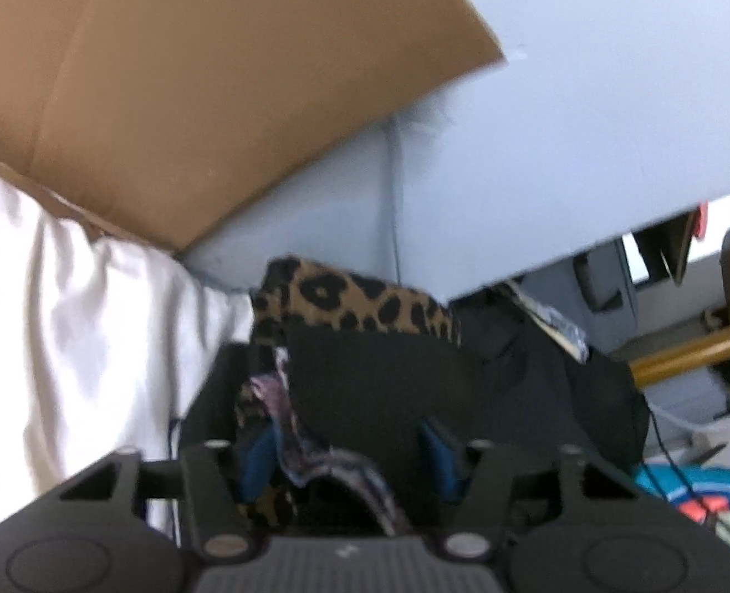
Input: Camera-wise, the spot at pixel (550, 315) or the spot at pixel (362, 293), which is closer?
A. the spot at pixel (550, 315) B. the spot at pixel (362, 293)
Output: B.
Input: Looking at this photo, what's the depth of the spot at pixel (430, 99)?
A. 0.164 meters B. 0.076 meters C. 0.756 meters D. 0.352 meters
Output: A.
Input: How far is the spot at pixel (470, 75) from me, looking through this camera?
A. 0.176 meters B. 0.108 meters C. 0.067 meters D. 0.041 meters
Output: B.
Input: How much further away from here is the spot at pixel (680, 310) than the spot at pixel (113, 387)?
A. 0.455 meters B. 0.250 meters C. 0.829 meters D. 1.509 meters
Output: D.
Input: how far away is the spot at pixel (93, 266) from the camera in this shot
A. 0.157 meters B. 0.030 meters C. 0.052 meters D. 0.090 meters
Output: A.
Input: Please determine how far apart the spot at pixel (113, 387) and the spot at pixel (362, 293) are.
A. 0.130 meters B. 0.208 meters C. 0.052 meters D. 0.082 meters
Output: A.
